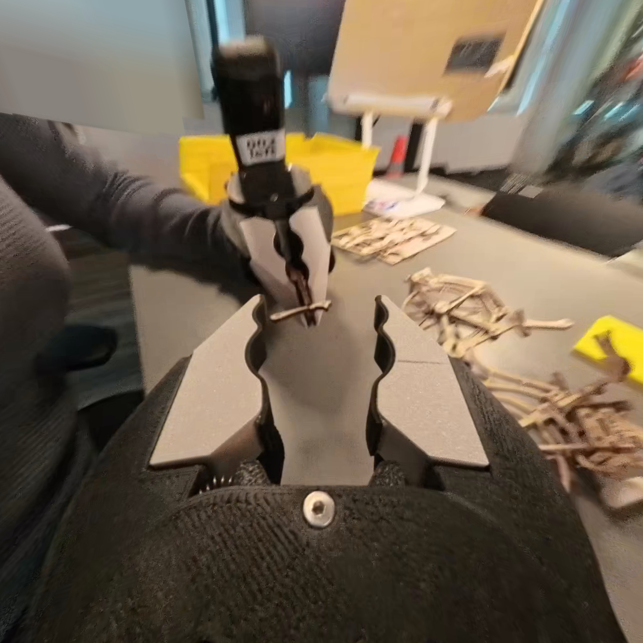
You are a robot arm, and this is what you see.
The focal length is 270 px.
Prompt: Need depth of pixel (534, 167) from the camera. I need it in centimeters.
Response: 411.2 centimeters

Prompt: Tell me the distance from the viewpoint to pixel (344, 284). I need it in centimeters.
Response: 31.9 centimeters

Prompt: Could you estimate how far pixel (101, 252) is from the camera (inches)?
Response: 69.7 inches

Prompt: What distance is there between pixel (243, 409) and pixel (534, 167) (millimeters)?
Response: 5712 millimeters

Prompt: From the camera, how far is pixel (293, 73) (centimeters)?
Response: 117.1 centimeters

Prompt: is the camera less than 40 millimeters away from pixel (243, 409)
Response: no

